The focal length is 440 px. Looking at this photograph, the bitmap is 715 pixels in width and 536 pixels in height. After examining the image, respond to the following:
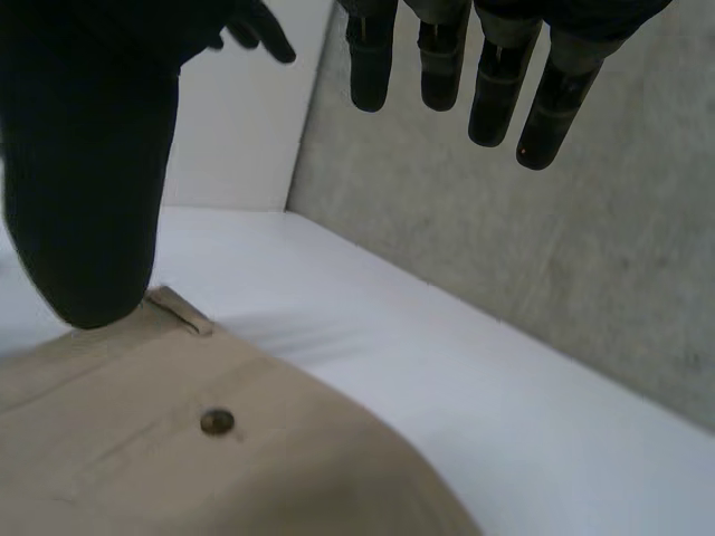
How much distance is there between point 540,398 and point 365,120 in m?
0.59

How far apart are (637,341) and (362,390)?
39.0cm

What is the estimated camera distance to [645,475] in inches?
16.13

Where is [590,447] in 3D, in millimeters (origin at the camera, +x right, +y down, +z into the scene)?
(232, 179, 427)

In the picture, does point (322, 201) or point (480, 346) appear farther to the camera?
point (322, 201)

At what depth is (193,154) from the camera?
80.4cm

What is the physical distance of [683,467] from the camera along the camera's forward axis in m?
0.44

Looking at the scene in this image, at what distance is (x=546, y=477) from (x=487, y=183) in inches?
17.58

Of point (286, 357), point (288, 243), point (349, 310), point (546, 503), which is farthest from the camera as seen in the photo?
point (288, 243)

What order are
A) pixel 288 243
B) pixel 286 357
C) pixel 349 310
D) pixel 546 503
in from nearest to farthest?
pixel 546 503 → pixel 286 357 → pixel 349 310 → pixel 288 243

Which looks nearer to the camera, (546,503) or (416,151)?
(546,503)

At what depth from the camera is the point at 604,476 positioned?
39.3 cm

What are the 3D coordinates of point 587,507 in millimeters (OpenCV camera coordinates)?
(189, 197, 353)

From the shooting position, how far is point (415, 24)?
0.76 metres

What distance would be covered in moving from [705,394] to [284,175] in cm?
80.3

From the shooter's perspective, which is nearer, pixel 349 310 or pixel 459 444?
pixel 459 444

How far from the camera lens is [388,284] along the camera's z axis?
0.71 meters

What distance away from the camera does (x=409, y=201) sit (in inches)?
31.20

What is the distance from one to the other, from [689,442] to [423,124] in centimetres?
57.9

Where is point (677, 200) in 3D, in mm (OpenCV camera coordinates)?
(394, -78, 530)

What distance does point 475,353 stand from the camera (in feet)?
1.81

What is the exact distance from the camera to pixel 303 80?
899 mm

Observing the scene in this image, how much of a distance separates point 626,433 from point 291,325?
380mm
